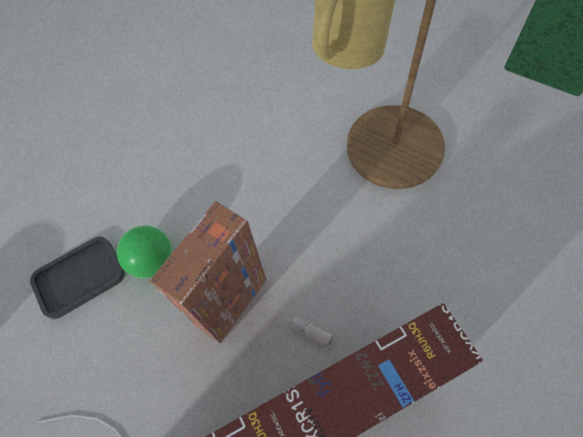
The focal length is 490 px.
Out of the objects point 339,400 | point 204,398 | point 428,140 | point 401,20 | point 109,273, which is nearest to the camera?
point 339,400

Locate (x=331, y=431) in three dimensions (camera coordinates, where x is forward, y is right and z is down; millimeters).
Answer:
(378, 31, 166)

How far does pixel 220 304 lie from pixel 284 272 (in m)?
0.13

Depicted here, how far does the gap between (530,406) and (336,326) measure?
23.2cm

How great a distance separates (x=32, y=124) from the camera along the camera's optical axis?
0.75 metres

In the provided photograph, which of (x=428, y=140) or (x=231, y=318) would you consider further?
(x=428, y=140)

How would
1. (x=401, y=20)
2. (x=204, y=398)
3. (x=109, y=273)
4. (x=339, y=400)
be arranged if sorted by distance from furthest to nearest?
(x=401, y=20) > (x=109, y=273) > (x=204, y=398) > (x=339, y=400)

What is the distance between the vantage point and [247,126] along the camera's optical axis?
72.7 centimetres

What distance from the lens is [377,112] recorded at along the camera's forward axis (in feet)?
2.33

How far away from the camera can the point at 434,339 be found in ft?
1.32

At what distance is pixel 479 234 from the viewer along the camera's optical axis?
2.081 ft

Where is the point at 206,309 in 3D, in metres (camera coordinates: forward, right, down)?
(0.489, -0.085, 0.092)

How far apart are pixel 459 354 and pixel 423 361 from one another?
0.03 meters

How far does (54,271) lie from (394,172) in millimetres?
473

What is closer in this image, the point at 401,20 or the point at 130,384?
the point at 130,384

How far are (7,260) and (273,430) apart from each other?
1.549ft

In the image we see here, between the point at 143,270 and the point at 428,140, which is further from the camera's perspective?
the point at 428,140

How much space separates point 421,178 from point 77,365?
0.50 metres

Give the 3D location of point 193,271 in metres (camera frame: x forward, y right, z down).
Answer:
(0.441, -0.089, 0.048)

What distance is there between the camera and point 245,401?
56.2 centimetres

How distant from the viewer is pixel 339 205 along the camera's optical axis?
663 millimetres

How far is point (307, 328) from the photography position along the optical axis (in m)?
0.58

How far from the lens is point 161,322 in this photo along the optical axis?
1.992ft
